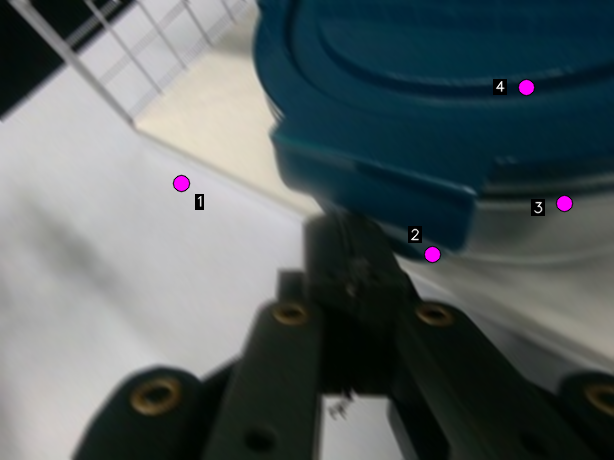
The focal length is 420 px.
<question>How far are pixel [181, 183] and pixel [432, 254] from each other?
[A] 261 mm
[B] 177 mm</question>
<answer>B</answer>
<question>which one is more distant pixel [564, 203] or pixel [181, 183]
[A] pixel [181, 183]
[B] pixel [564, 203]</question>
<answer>A</answer>
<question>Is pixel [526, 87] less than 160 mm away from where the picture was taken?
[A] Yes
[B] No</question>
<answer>A</answer>
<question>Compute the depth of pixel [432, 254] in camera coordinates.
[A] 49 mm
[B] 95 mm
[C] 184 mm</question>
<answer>B</answer>
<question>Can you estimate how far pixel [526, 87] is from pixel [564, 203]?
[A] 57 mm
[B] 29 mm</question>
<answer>B</answer>
